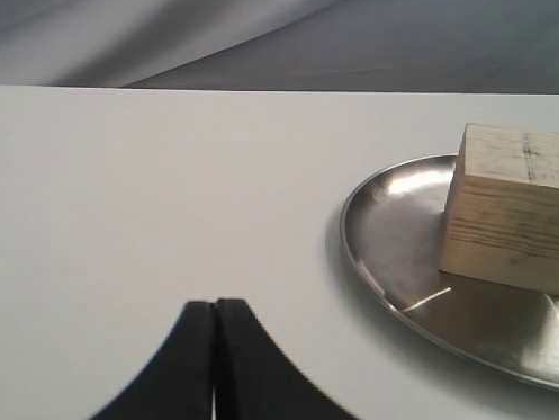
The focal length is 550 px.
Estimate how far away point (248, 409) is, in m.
0.074
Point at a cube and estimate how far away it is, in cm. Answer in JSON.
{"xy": [506, 208], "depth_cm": 35.2}
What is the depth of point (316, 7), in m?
1.044
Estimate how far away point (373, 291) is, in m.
0.356
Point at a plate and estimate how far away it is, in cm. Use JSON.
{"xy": [394, 251], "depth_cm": 40.9}
